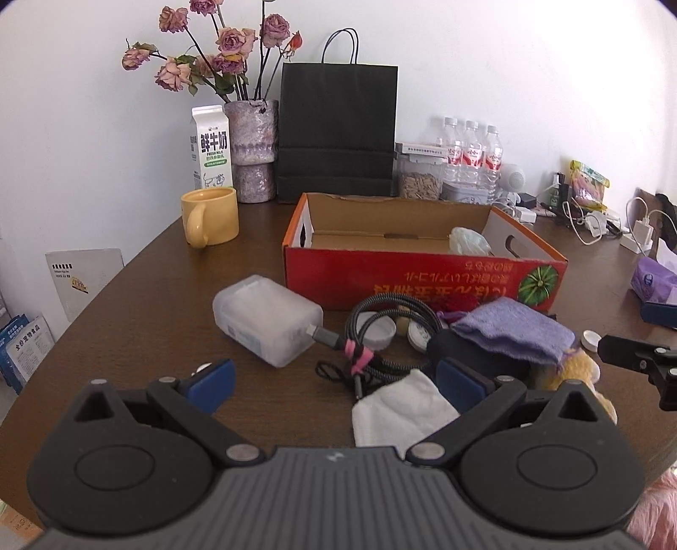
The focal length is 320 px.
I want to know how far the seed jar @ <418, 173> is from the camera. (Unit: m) 0.669 meters
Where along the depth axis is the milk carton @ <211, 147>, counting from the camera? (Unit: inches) 22.5 inches
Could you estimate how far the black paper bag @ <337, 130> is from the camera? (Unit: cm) 62.5 centimeters
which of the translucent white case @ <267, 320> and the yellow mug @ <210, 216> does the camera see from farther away the yellow mug
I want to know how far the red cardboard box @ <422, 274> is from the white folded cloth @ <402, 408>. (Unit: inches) 5.8 inches
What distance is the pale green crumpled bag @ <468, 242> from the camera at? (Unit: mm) 370 millimeters
